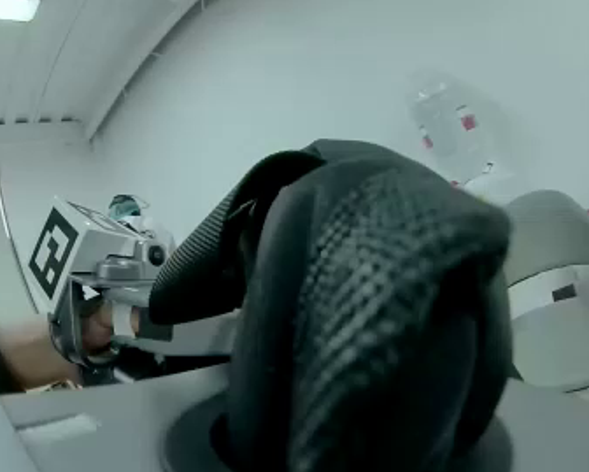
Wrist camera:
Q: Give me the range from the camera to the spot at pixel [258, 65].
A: Depth: 154.4 centimeters.
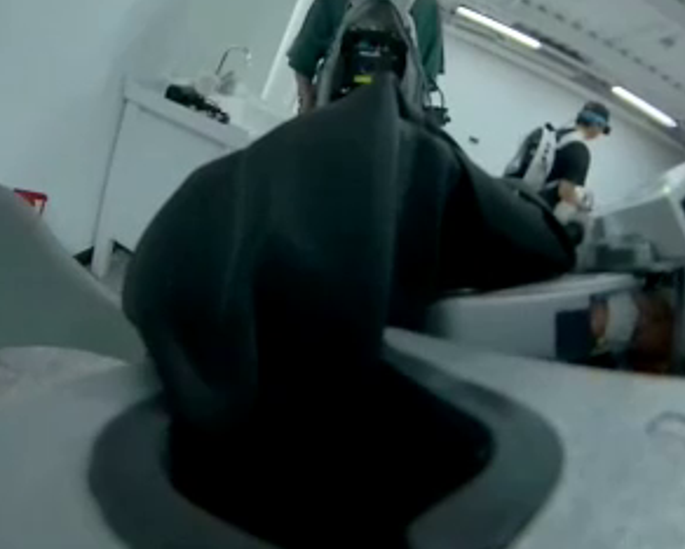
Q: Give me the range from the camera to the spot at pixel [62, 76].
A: Depth: 70.3 centimeters.
